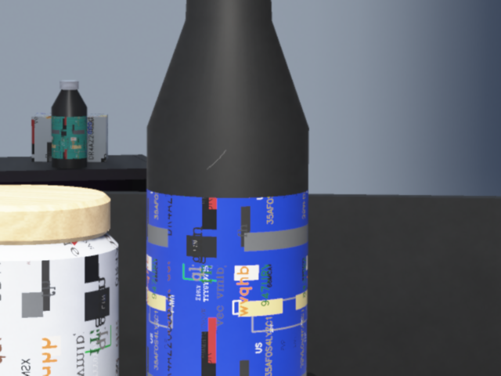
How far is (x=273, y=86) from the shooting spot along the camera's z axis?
62.7cm

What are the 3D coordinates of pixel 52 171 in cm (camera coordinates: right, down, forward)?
(-30.7, -2.6, 270.4)

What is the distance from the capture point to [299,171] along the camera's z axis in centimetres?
63.4

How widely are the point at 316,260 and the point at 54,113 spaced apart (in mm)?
1056

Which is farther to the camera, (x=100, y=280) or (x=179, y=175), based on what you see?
(x=100, y=280)

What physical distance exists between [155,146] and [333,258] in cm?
113.6

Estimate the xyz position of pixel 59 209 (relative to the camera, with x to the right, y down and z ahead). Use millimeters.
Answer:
(-72, 8, 654)

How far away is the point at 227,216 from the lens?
2.033 feet

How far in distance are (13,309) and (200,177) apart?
0.091 m

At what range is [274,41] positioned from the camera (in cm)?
63.5

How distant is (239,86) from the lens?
2.036 ft

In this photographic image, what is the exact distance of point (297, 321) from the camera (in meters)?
0.639

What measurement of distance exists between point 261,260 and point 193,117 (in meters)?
0.057

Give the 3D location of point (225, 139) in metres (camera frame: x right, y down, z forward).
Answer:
(-0.009, -0.017, 0.617)

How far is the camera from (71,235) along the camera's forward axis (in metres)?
0.658

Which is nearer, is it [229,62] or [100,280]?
[229,62]

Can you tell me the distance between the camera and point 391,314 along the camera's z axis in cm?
176.3

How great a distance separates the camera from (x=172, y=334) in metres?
0.632

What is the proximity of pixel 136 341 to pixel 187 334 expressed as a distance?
3.792 feet

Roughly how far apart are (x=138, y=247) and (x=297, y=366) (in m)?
1.130
